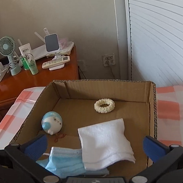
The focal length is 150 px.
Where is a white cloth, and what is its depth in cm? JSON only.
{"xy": [105, 142], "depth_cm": 26.1}
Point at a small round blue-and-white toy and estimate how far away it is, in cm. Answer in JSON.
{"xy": [51, 123], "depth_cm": 29.7}
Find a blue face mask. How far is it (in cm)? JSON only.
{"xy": [64, 163], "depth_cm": 21.9}
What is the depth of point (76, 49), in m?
0.915
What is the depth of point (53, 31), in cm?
80.6
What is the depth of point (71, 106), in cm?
38.7
